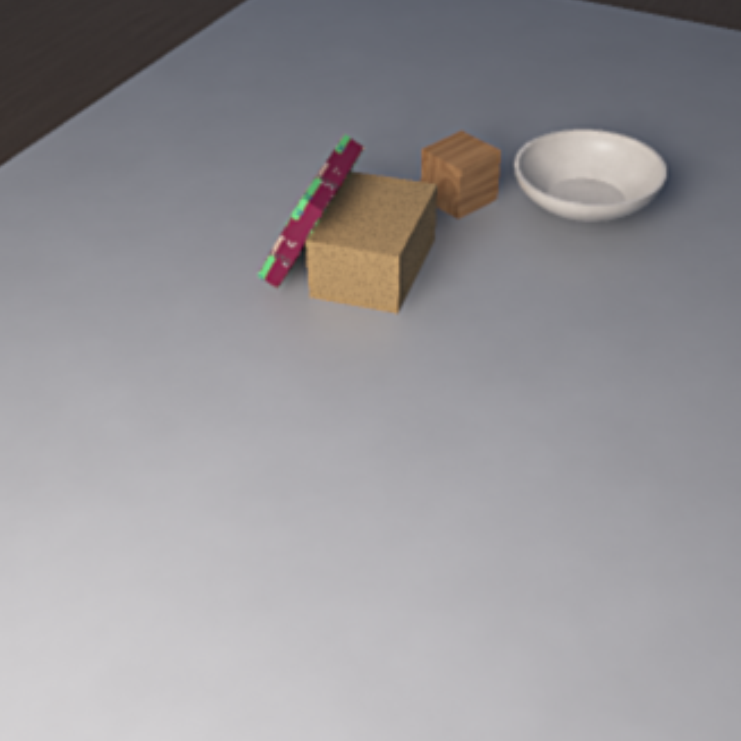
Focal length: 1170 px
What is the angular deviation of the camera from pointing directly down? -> 50 deg.
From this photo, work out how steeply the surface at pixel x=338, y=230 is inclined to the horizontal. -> 0 deg.
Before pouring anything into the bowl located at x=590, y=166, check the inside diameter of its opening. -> 0.107 metres.
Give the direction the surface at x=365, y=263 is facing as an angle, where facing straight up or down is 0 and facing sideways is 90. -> 89 deg.
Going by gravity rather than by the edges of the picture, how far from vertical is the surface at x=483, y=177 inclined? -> 0 deg.
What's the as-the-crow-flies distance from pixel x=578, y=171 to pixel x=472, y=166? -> 0.104 metres.
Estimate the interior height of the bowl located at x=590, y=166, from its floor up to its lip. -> 0.028 metres.
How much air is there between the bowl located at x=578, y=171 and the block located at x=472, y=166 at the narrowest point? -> 0.011 metres.
